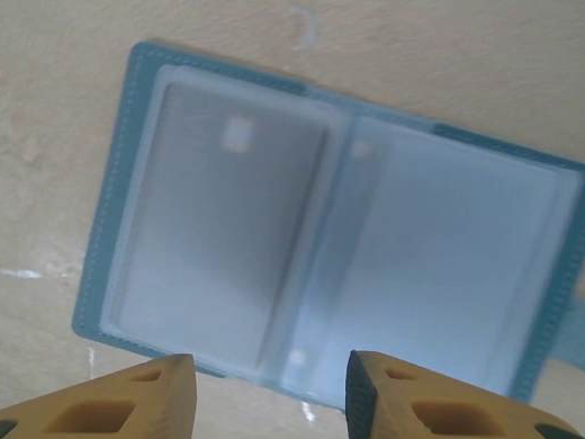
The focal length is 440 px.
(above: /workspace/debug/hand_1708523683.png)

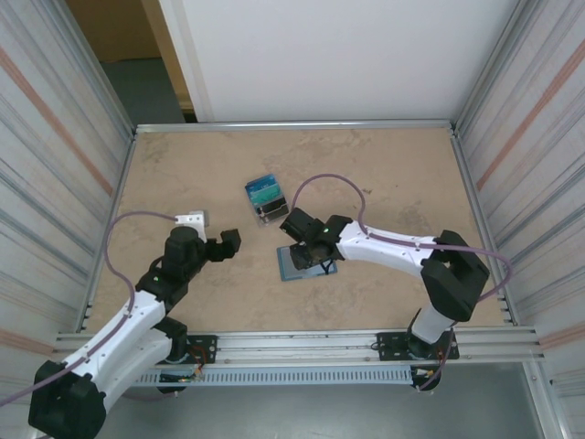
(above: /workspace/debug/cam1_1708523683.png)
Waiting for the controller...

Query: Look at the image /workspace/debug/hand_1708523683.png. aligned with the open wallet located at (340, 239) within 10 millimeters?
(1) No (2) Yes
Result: (1) No
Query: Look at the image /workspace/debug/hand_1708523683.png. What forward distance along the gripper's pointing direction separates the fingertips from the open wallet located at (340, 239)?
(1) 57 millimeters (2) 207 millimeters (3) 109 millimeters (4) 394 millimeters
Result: (1) 57 millimeters
